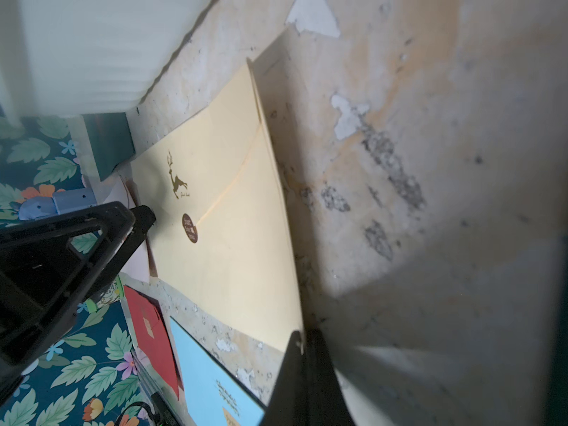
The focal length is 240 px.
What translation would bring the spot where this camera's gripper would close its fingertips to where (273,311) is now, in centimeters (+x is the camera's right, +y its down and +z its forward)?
(-1.1, -0.8, 1.3)

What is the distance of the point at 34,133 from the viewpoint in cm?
56.6

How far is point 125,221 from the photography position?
139 mm

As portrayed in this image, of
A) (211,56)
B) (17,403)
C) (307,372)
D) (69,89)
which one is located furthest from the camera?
(17,403)

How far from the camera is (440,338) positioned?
0.060m

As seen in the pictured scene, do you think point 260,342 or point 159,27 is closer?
point 159,27

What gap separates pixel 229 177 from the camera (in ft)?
0.367

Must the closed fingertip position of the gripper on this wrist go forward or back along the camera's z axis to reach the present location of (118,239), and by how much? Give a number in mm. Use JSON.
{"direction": "forward", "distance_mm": 44}

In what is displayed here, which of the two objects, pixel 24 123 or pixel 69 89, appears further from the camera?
pixel 24 123

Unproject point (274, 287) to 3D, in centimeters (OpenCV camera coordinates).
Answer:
(-0.3, 3.0, 10.4)

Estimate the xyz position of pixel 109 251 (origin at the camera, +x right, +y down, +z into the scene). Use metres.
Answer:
(-0.097, 0.020, 0.140)

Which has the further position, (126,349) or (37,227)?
(126,349)

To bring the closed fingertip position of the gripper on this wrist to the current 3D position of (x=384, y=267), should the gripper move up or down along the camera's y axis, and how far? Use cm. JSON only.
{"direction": "up", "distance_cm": 3.4}

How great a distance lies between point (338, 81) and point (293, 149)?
0.025m

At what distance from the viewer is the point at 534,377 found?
0.157ft

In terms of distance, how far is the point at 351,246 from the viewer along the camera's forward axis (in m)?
0.074

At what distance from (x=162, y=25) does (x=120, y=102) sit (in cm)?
8.0

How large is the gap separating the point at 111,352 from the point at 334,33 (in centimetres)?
79.5

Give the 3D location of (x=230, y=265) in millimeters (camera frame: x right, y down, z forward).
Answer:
(-28, 26, 131)

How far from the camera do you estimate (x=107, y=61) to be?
4.74 inches

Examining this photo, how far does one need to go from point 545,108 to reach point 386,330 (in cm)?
6.2

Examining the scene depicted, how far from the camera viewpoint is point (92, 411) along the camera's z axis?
1.973 feet

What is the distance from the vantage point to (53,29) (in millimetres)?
96

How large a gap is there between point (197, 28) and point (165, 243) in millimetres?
155

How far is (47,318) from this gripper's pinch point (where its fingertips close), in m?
0.116

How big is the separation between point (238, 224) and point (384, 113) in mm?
78

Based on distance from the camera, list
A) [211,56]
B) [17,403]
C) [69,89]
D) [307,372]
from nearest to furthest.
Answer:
1. [307,372]
2. [211,56]
3. [69,89]
4. [17,403]
